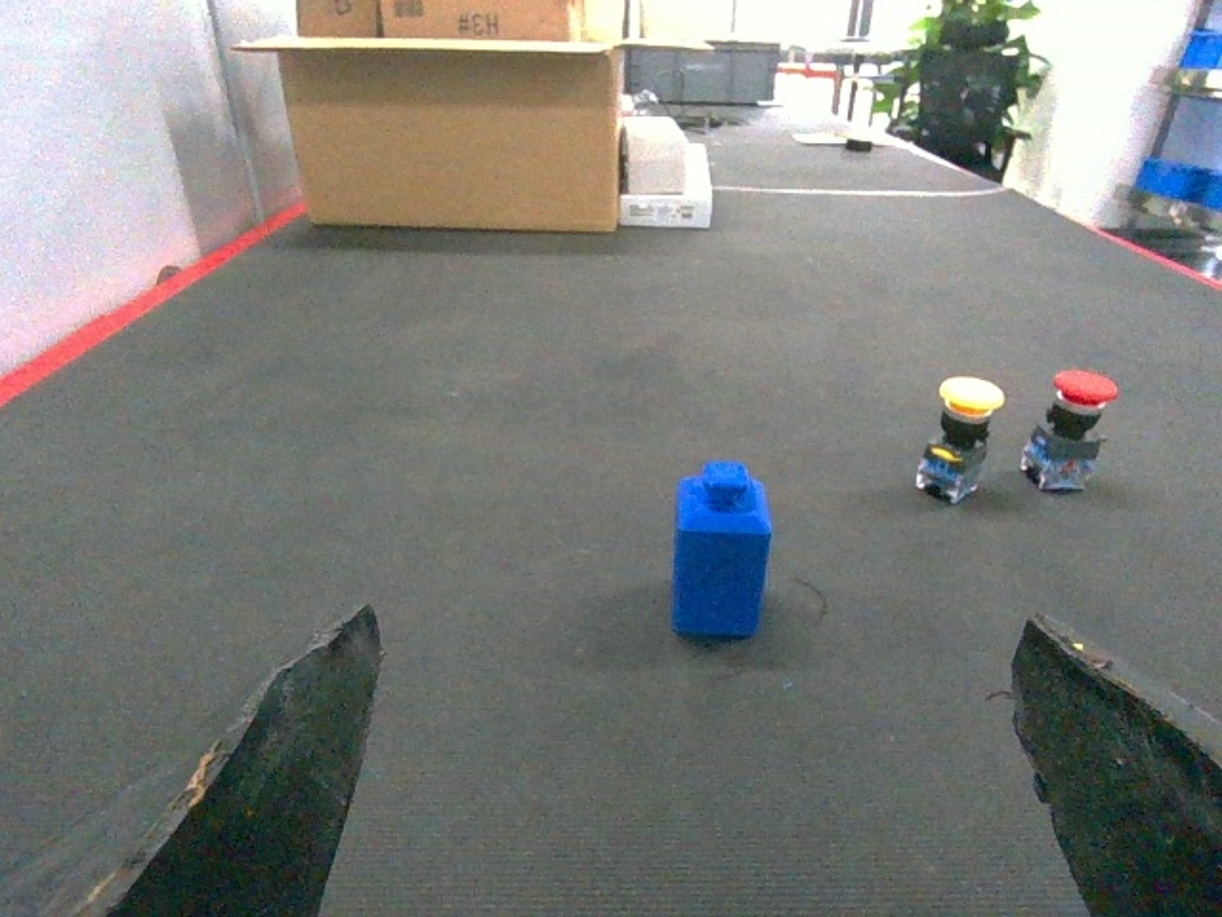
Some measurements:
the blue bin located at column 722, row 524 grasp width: 4.6 cm.
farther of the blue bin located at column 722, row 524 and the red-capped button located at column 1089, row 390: The red-capped button.
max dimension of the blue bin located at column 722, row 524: 9.4 cm.
